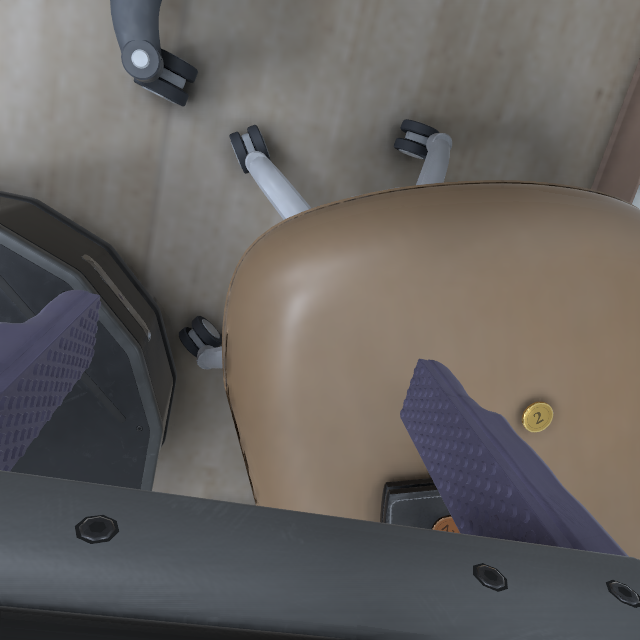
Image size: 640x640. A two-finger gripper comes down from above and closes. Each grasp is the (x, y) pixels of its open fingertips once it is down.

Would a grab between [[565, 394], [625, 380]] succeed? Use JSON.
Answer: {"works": false, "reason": "misses"}

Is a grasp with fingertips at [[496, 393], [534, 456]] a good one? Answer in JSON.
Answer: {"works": false, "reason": "slips"}

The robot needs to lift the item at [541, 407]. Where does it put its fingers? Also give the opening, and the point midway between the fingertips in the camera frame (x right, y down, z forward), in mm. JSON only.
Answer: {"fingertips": [[511, 434], [557, 392]], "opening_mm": 46, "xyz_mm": [160, 70, 401]}

